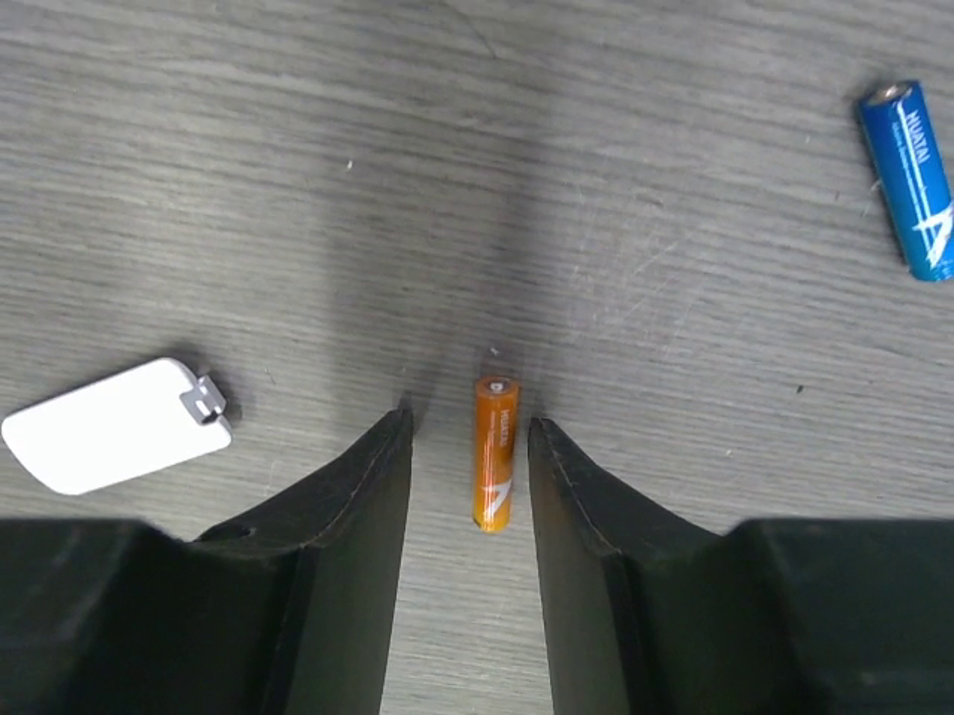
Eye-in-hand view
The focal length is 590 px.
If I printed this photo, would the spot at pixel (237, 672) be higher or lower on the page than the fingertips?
Lower
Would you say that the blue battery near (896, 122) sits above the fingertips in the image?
Yes
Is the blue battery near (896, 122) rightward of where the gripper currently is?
Yes
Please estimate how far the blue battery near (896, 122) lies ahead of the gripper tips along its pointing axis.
Approx. 24 mm
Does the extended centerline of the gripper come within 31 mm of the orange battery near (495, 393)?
Yes
